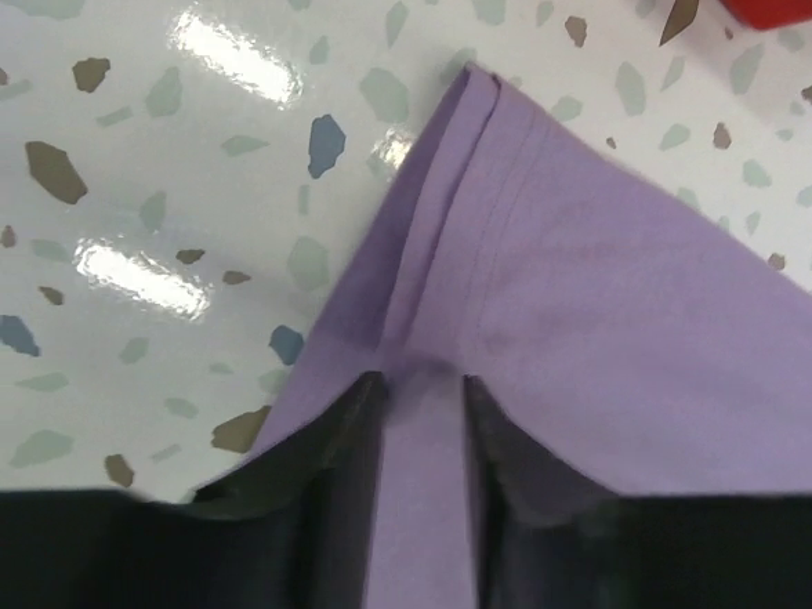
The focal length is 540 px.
lavender cloth (x, y)	column 622, row 307
